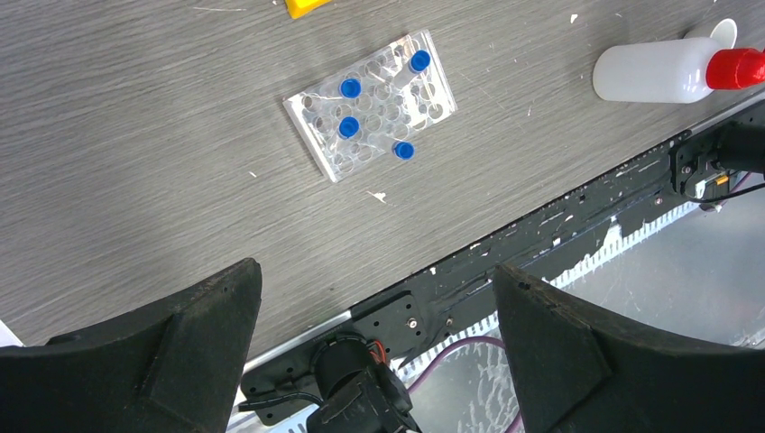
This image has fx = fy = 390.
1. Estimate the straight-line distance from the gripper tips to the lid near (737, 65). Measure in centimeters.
About 38 cm
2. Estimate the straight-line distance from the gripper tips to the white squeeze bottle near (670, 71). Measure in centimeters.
About 38 cm
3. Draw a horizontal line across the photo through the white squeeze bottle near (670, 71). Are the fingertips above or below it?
Below
